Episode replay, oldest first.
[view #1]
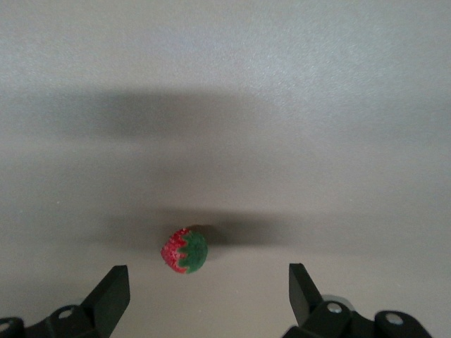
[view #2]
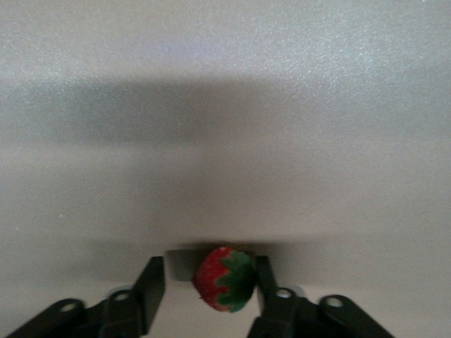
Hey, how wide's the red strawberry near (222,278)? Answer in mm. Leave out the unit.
30

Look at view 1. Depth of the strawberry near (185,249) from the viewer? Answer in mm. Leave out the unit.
191

